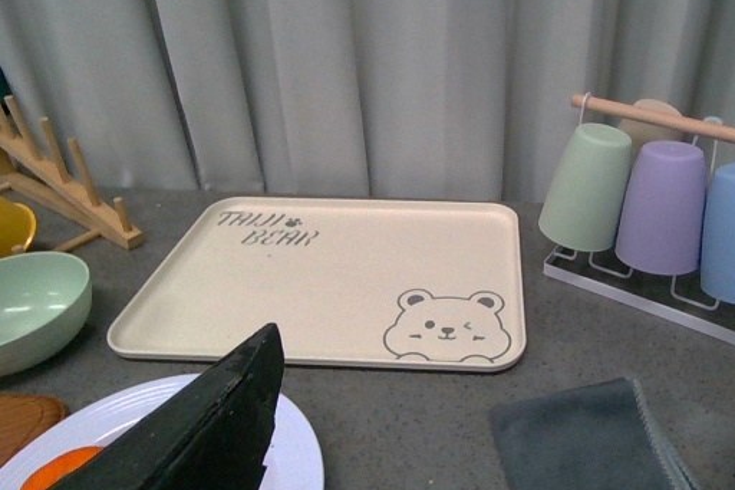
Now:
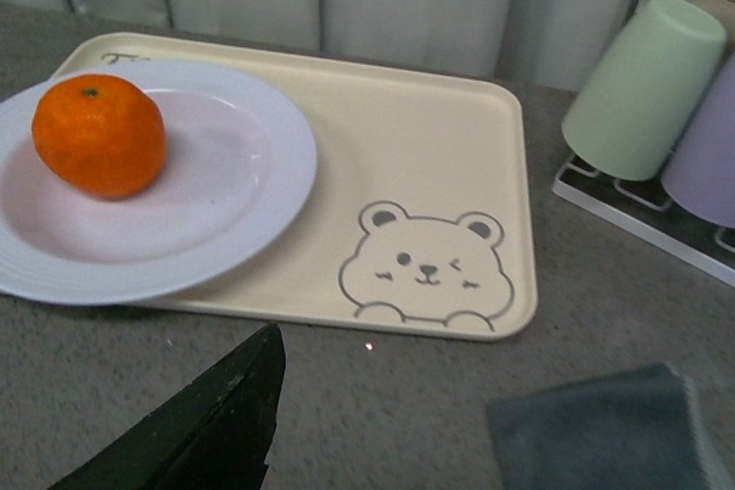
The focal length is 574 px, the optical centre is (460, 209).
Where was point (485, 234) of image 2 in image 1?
[490, 305]
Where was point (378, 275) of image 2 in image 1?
[411, 335]
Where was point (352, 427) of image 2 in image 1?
[393, 431]
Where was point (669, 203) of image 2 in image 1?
[631, 270]
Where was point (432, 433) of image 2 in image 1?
[449, 432]
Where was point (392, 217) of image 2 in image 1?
[421, 299]
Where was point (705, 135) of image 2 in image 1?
[632, 211]
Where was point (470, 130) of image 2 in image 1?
[480, 237]
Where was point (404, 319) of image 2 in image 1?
[429, 362]
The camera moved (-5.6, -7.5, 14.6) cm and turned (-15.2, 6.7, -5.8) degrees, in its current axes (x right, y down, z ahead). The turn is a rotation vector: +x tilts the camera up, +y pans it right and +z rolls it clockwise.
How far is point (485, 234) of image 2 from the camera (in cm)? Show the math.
In image 1: (490, 305)
Lens distortion: small
Corrected for the turn = (490, 305) rotated by (15.2, -6.7, 5.8) degrees = (420, 151)
Disparity in y = 151 - 234 = -83 px
Pixels from centre = 151 - 209 = -58 px
Depth = (focal length * move down - pixels from centre * move ahead) / disparity = (574 * (-7.5) - (-58) * 14.6) / (-83) = (-4305 - (-846.8)) / (-83) = -3458.2 / (-83) = 41.7 cm
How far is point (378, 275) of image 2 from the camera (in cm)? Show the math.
In image 1: (411, 335)
Lens distortion: small
Corrected for the turn = (411, 335) rotated by (15.2, -6.7, 5.8) degrees = (339, 173)
Disparity in y = 173 - 275 = -102 px
Pixels from centre = 173 - 209 = -36 px
Depth = (focal length * move down - pixels from centre * move ahead) / disparity = (574 * (-7.5) - (-36) * 14.6) / (-102) = (-4305 - (-525.6)) / (-102) = -3779.4 / (-102) = 37.1 cm
